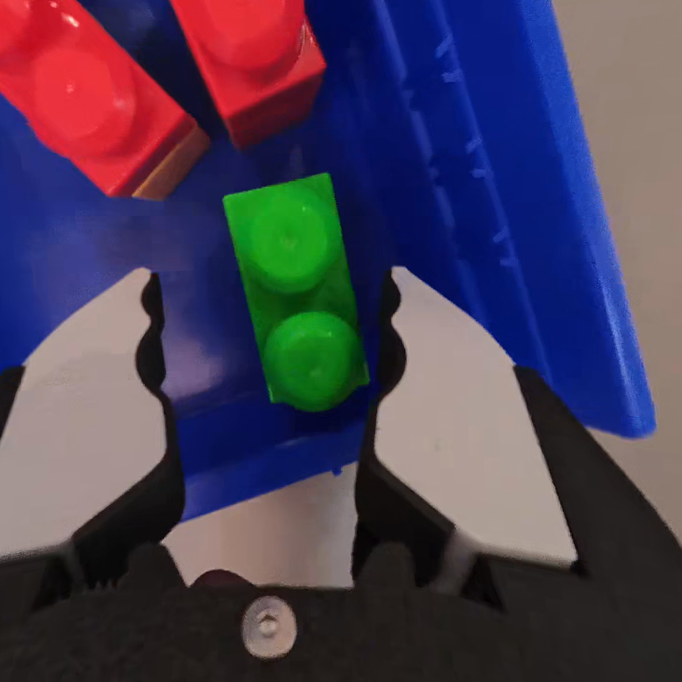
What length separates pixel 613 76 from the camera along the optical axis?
0.19 metres

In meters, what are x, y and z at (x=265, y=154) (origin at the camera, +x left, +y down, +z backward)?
(0.032, -0.075, -0.177)

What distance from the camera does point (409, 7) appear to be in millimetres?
115

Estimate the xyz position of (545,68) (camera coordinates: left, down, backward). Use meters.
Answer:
(-0.037, -0.051, -0.088)

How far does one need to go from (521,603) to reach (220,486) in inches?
4.53

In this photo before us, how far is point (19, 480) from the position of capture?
0.06 metres

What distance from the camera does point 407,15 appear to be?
117 mm

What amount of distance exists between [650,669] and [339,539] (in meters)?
0.18

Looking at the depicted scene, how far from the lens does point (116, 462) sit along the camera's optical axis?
0.07 meters

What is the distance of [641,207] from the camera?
8.05 inches

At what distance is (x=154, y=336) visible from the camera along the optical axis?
3.74 inches

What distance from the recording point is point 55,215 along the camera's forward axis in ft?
0.56

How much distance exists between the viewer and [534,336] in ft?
0.42

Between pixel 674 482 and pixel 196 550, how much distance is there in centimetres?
22.0

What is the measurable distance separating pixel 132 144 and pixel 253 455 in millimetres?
103

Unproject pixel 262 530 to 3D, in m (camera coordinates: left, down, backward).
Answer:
(0.039, 0.087, -0.219)

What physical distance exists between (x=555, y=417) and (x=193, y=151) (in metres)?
0.14
